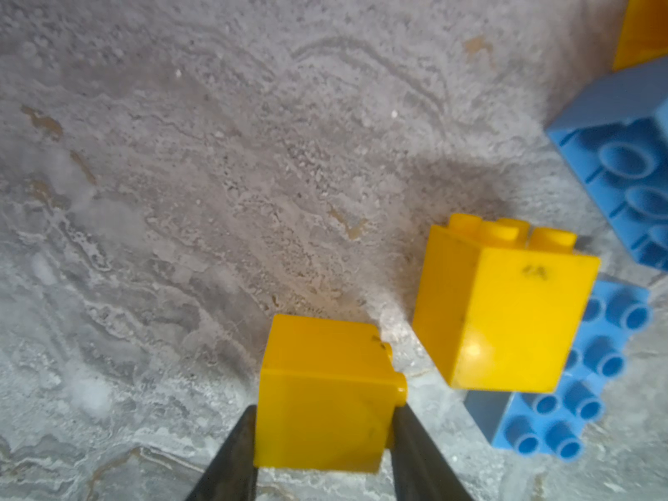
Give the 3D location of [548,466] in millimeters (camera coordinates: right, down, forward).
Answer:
(101, 95, 133)

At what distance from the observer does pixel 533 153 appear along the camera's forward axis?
0.317ft

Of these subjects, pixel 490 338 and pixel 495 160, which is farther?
pixel 495 160

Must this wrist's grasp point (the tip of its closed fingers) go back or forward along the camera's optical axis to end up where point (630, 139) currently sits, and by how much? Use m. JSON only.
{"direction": "back", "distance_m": 0.017}

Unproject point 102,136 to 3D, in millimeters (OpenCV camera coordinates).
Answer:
(-71, -33, 85)

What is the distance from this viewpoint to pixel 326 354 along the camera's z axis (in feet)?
0.28

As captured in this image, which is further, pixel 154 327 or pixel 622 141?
pixel 154 327

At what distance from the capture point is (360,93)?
88 mm

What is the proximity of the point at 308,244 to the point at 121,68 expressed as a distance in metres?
0.07

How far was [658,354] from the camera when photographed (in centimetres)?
12.1

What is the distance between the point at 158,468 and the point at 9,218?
0.11m

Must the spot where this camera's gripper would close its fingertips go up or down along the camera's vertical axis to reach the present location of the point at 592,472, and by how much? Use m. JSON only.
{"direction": "down", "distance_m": 0.046}

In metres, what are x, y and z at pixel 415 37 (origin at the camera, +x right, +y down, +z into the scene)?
(0.024, -0.059, 0.086)

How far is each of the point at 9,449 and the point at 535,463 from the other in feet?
0.76

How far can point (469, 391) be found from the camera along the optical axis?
0.388 ft

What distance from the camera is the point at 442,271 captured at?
0.286 ft

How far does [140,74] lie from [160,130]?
0.048 feet

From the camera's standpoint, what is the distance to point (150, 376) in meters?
0.11

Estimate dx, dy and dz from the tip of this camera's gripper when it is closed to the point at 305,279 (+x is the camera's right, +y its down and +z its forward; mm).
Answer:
(-6, -43, 9)

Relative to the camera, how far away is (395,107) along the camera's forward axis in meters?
0.09

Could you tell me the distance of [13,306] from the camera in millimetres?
95

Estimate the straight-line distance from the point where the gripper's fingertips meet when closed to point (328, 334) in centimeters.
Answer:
2.7

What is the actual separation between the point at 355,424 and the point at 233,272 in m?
0.06

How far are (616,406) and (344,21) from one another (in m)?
0.18
